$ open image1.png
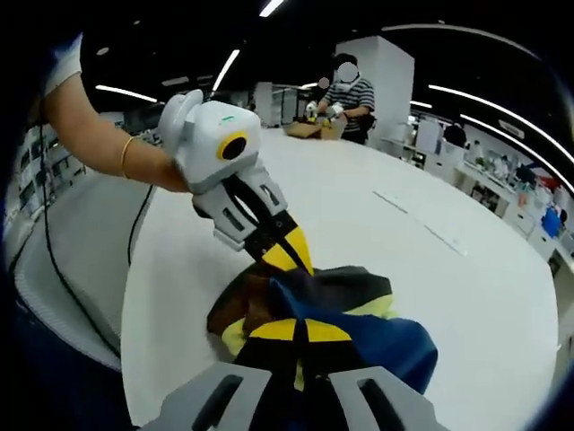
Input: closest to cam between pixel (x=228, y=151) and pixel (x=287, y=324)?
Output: pixel (x=287, y=324)
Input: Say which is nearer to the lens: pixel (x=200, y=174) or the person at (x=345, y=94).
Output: pixel (x=200, y=174)
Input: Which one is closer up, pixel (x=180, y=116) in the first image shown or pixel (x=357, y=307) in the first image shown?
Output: pixel (x=180, y=116) in the first image shown
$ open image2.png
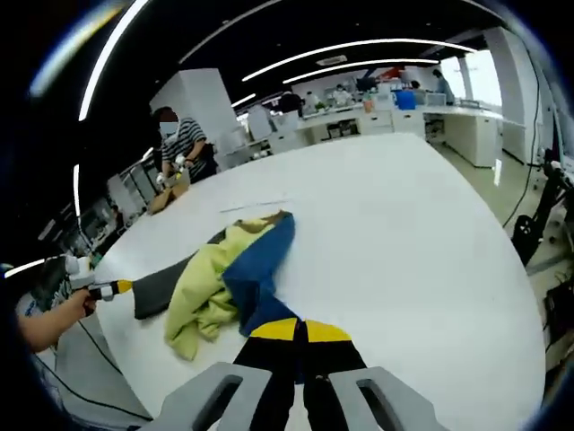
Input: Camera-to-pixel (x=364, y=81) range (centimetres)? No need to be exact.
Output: 421 centimeters
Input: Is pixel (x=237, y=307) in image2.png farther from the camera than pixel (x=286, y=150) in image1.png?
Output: no
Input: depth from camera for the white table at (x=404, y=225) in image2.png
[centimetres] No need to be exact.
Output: 29 centimeters
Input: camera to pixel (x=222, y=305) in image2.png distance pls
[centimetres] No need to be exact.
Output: 24 centimeters
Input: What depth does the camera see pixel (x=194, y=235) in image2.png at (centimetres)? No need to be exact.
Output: 54 centimeters
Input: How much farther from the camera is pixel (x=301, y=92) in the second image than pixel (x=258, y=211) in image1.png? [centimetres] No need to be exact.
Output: 493 centimeters
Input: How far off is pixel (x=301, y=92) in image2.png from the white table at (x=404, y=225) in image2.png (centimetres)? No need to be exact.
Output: 666 centimeters
